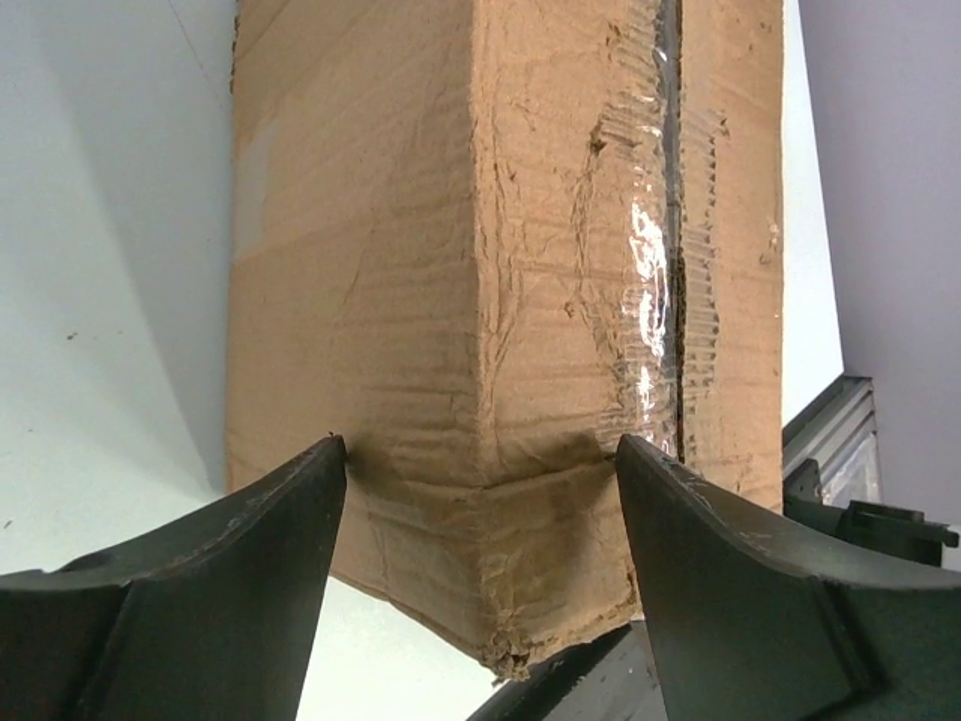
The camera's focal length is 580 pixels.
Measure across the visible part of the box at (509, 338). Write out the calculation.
True size ≈ 21.1 cm
Edges: (230, 337), (778, 339)
Size in the image = sqrt((778 - 230)^2 + (339 - 337)^2) = 548 px
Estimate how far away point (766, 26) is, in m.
0.199
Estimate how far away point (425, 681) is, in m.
0.319
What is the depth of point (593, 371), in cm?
14.1
